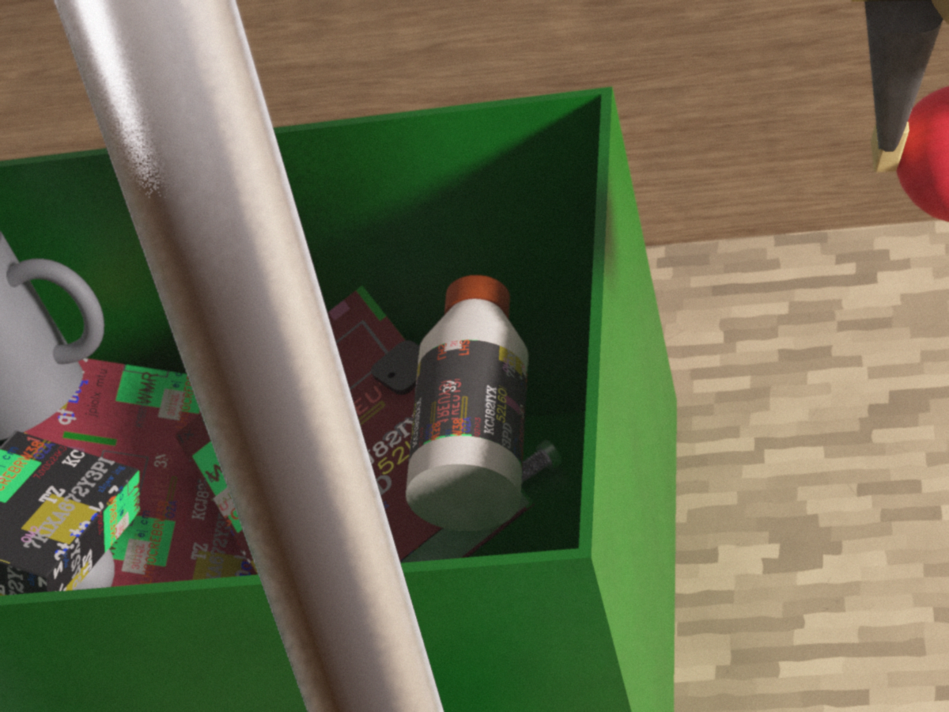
Q: Find which of the box at (58, 513) and the point at (350, 528) lies farther from the camera.
1. the box at (58, 513)
2. the point at (350, 528)
A: 1
Q: What's the distance to the mug at (38, 342) from the camera position?
1. 38.9 centimeters
2. 80.0 centimeters
3. 114.7 centimeters
4. 55.8 centimeters
A: 3
Q: Let me know the depth of the bottle at (469, 412).
1. 170.3 centimeters
2. 98.8 centimeters
3. 293.4 centimeters
A: 2
Q: Under 84 centimeters from the camera, the point at (187, 387)?
1. Yes
2. No
A: 2
